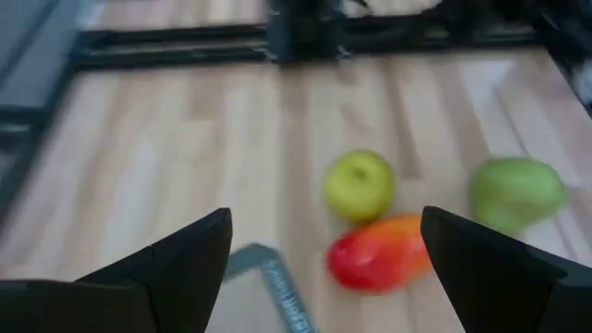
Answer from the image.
How far are the pincers' tips from the mango at pixel (379, 252), in centimeters?
Around 17.3 centimeters to the mango at pixel (379, 252).
